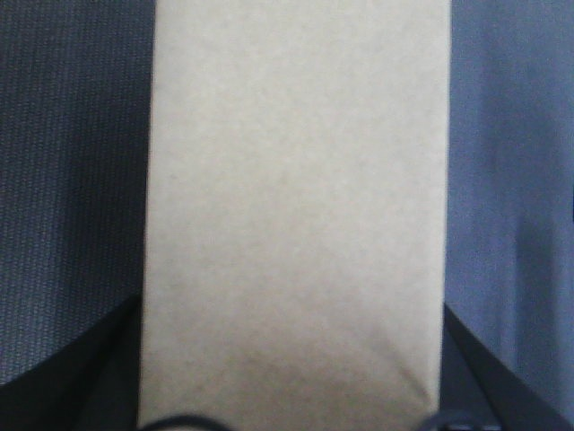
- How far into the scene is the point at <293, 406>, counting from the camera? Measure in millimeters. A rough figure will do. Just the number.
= 72
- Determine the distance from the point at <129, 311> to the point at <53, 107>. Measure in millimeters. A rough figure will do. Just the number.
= 91
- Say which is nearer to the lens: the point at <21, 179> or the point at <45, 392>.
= point at <45, 392>
